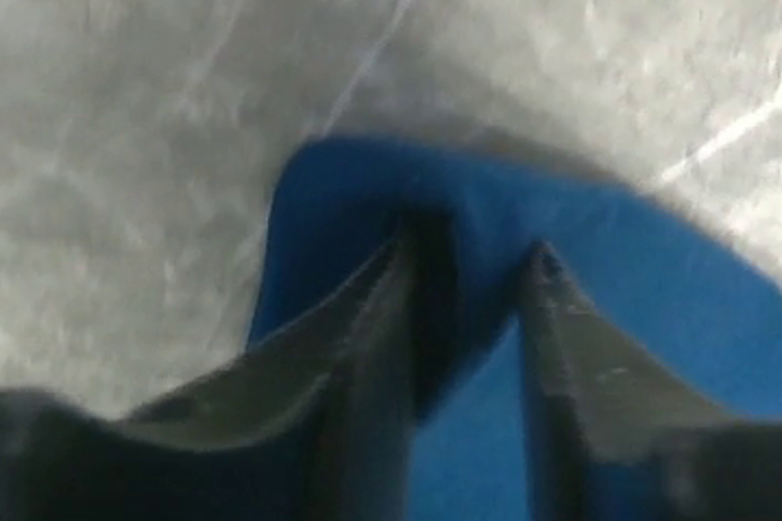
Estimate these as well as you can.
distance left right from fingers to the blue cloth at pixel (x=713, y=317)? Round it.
2 in to the right.
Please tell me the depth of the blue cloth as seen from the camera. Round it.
8 in.
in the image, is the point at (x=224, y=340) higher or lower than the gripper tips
Lower.
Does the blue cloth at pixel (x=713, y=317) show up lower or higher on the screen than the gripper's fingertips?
Lower.
